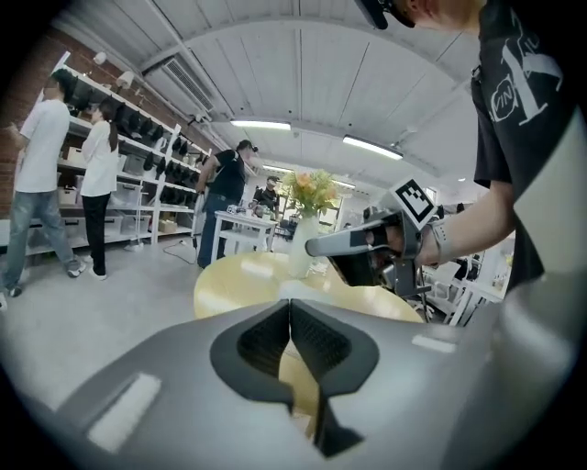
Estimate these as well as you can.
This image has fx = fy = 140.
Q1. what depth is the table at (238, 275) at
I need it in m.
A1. The camera depth at the table at (238, 275) is 0.35 meters.

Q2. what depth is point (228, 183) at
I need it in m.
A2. The camera depth at point (228, 183) is 1.45 meters.

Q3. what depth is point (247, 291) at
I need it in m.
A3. The camera depth at point (247, 291) is 0.29 meters.

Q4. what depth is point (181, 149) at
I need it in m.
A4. The camera depth at point (181, 149) is 1.82 meters.

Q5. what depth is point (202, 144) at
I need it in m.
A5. The camera depth at point (202, 144) is 2.92 meters.

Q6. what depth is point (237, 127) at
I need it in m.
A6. The camera depth at point (237, 127) is 3.02 meters.

